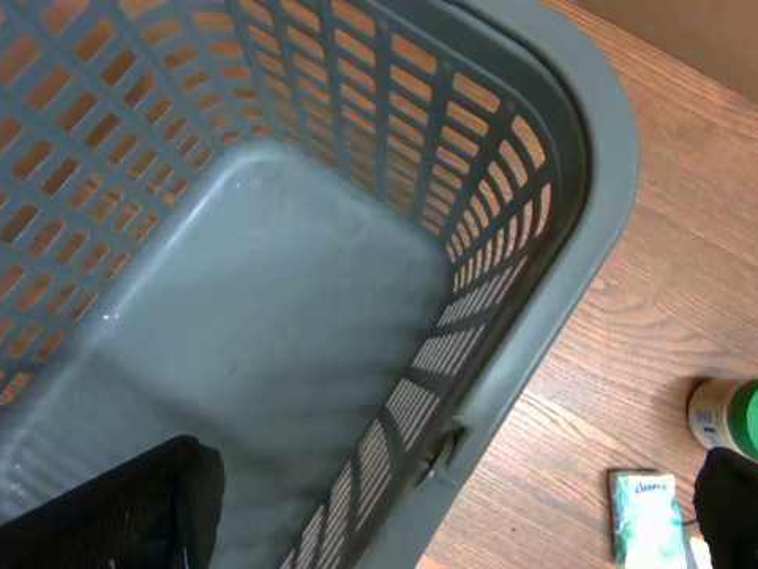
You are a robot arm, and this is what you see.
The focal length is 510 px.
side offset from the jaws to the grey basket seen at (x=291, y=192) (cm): left: 13.8
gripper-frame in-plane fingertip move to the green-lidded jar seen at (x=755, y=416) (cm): right: 22.7, down: 18.5
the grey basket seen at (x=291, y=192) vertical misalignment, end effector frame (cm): down: 4.8
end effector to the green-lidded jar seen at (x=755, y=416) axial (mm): 230
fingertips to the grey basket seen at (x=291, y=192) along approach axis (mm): 355
